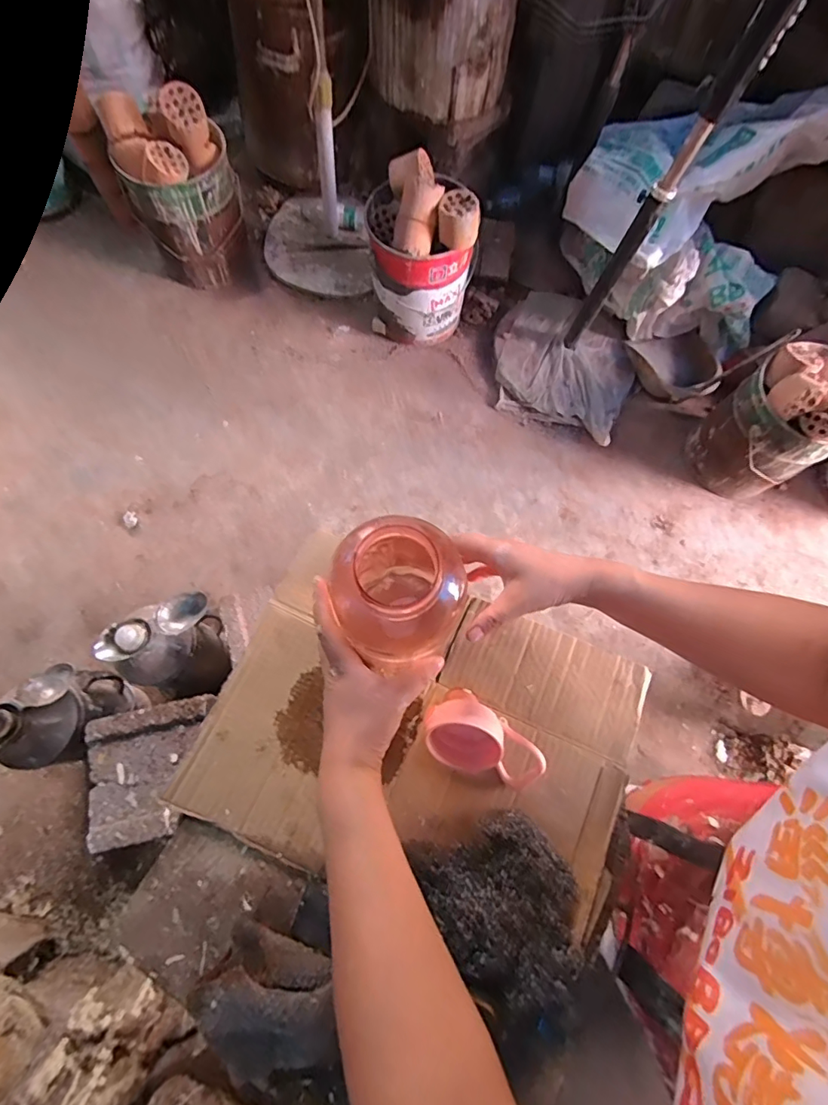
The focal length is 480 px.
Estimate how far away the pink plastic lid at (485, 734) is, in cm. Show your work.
Edges: (429, 705), (528, 785)
Physical size: about 11.5 cm
Size in the image = sqrt((528 - 429)^2 + (785 - 705)^2) = 127 px
Depth = focal length * physical size / size in the image = 480 * 11.5 / 127 = 43.5 cm
